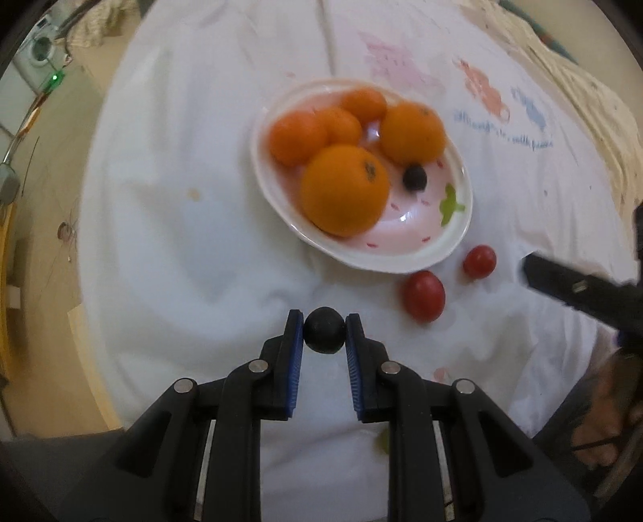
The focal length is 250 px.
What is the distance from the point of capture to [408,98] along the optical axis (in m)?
0.236

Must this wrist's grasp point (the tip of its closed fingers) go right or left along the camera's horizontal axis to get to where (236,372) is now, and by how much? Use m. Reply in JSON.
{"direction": "left", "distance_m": 0.030}

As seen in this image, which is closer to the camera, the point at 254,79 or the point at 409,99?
the point at 254,79

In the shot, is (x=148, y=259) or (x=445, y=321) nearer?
(x=148, y=259)

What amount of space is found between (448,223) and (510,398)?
0.622 ft

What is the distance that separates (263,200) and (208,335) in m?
0.100

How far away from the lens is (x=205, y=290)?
0.479 feet

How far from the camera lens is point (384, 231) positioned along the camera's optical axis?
196 mm

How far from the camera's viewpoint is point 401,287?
0.184 m

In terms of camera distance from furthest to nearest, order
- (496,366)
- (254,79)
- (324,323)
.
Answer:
(254,79) → (496,366) → (324,323)

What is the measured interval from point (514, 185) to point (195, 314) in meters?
0.362

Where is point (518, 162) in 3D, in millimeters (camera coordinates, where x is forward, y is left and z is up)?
(250, -275, 134)

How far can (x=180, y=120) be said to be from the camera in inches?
5.93

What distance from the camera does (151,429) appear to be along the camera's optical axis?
45 mm

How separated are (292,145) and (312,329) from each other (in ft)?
0.394

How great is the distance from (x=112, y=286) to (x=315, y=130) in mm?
183

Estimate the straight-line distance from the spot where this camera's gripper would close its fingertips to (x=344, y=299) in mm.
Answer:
46

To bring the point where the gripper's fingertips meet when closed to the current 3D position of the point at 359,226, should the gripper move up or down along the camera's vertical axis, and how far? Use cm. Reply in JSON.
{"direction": "up", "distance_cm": 5.5}

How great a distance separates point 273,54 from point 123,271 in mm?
271

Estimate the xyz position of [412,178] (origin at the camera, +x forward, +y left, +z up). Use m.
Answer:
(0.199, -0.078, 0.070)

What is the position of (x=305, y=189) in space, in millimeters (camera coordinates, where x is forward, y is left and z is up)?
(153, 11, 43)

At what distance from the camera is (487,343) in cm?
17.3

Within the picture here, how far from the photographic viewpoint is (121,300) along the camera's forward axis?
125mm

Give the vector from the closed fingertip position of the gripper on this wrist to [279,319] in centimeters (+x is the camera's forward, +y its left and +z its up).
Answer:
(2.7, 2.8, -0.5)

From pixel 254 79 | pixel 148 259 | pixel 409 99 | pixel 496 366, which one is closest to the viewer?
pixel 148 259

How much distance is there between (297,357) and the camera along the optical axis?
93mm

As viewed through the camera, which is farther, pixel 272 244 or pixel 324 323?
pixel 272 244
